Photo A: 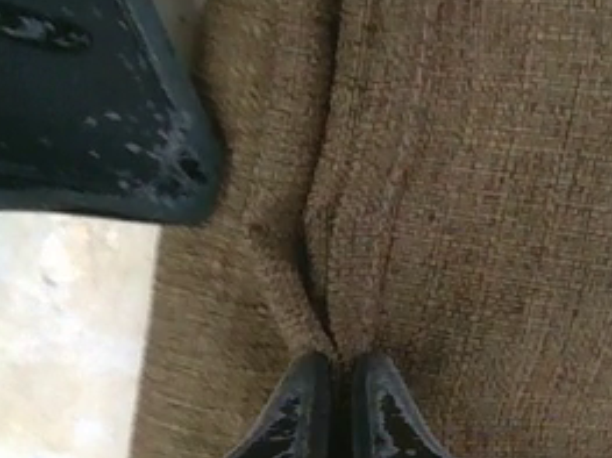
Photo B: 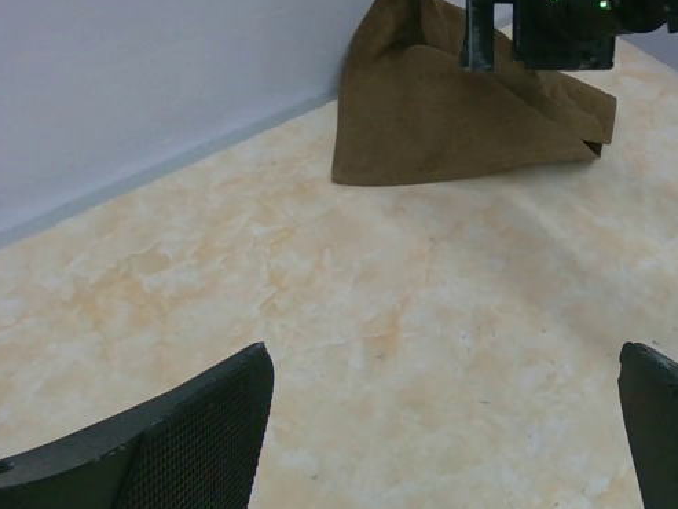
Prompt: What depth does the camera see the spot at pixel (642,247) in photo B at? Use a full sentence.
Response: The spot at pixel (642,247) in photo B appears at a camera distance of 509mm.

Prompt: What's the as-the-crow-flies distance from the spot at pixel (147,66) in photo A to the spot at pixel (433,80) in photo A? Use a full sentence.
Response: The 3D distance between the spot at pixel (147,66) in photo A and the spot at pixel (433,80) in photo A comes to 42mm.

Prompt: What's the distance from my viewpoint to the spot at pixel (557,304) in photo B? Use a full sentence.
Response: From where the picture was taken, the spot at pixel (557,304) in photo B is about 472mm away.

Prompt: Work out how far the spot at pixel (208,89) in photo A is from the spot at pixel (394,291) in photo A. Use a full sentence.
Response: The straight-line distance between the spot at pixel (208,89) in photo A and the spot at pixel (394,291) in photo A is 43mm.

